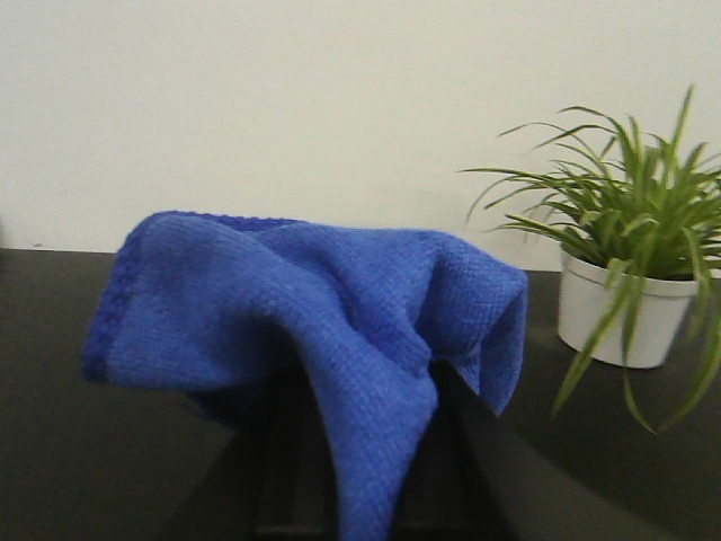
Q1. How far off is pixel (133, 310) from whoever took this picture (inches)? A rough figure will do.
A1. 4

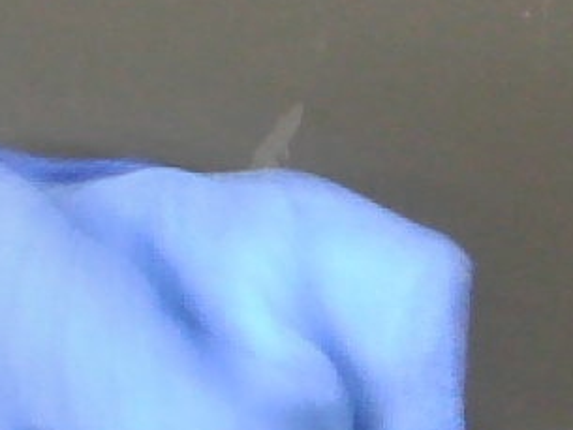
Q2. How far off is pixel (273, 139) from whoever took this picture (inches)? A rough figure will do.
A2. 8

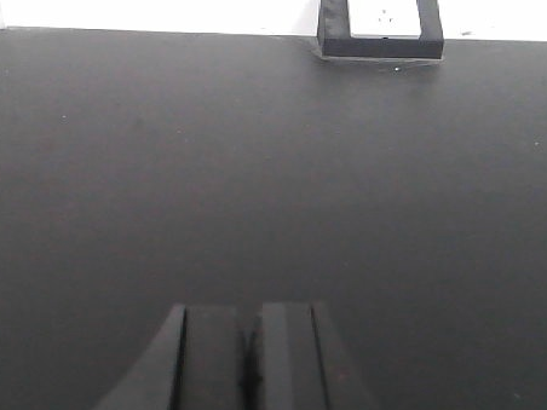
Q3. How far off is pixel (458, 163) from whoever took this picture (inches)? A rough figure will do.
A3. 20

